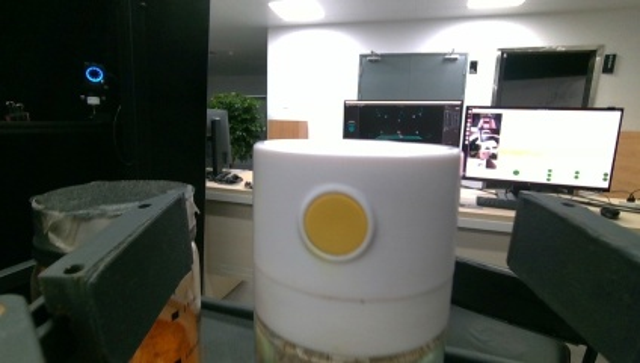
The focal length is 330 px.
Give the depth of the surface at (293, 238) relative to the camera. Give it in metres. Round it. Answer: Its depth is about 0.08 metres.
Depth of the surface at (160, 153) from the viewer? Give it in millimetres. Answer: I'd say 1411 millimetres.
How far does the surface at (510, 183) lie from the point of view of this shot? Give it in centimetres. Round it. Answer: About 153 centimetres.
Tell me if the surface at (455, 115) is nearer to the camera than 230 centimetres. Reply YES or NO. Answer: YES
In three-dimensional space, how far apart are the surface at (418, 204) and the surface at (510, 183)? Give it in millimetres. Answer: Close to 1693 millimetres.
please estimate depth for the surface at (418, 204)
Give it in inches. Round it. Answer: Looks like 3 inches.
